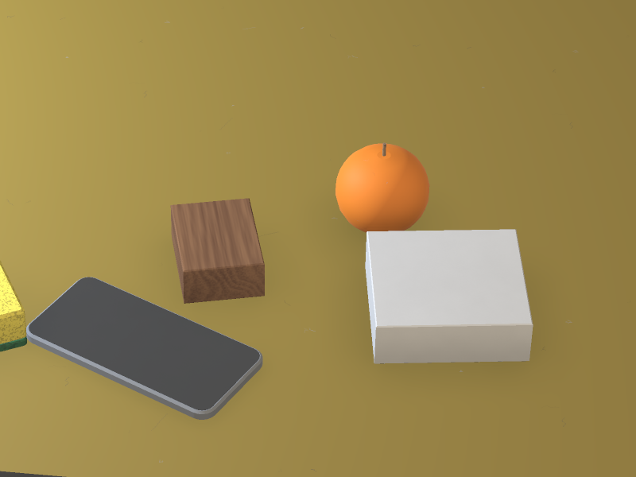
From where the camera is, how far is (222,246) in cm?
160.1

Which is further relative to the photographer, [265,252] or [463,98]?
[463,98]

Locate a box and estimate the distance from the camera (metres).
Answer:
(447, 296), 1.557 metres

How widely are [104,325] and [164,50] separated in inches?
13.50

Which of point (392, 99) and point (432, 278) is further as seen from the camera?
point (392, 99)

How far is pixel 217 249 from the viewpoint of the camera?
159.8cm

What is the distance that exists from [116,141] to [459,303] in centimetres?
33.4

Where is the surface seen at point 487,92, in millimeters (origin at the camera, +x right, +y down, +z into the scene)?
(133, -114, 1801)

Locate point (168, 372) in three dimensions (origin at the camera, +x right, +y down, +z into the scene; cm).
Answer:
(-10.0, 8.9, 153.2)

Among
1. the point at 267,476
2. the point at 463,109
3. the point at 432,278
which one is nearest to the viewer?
the point at 267,476

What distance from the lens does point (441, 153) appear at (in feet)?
5.70

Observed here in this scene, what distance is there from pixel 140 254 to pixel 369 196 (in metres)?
0.17

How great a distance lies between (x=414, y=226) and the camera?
65.73 inches

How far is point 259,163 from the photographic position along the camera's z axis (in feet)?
5.66

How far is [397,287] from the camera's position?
1564 mm

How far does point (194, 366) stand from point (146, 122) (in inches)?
11.43

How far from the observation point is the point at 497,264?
5.200ft

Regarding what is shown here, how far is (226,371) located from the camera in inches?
60.39
